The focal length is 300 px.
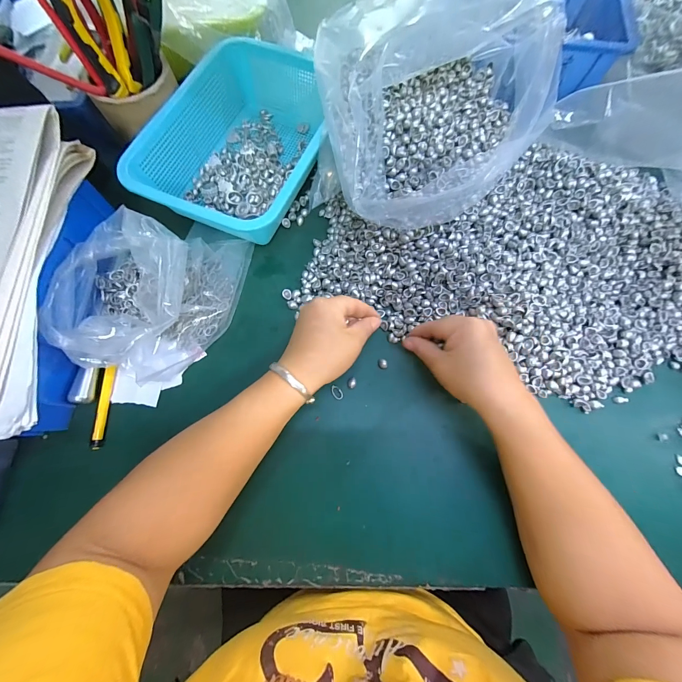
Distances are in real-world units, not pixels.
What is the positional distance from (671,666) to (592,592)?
1.71 inches

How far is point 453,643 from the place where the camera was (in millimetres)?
220

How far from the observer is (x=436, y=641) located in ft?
0.71

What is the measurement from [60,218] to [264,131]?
0.28 metres

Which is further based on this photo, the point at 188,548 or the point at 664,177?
the point at 664,177

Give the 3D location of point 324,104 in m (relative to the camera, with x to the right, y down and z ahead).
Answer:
(-0.017, -0.254, 0.318)

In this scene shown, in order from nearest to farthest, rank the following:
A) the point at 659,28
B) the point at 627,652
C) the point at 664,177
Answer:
the point at 627,652 < the point at 664,177 < the point at 659,28

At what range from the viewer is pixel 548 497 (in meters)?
0.23

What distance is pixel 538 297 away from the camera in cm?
33.5

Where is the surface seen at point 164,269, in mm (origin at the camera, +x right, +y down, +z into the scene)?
(-170, -69, 284)

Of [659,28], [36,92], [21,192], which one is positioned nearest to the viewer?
[21,192]

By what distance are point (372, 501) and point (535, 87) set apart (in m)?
0.49

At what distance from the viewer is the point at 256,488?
293mm

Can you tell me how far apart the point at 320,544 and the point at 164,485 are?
15.5 centimetres

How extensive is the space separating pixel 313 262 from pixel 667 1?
27.07 inches

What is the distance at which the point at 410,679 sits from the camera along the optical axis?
19.4 cm

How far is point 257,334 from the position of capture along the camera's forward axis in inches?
13.66

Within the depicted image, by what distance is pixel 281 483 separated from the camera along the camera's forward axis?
0.29m

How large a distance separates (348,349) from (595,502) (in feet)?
0.74

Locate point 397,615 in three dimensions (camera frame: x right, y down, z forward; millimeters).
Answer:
(48, 233, 251)

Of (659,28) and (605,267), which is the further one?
(659,28)

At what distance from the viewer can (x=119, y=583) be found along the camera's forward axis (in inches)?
7.08

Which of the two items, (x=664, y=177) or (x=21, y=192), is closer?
(x=21, y=192)
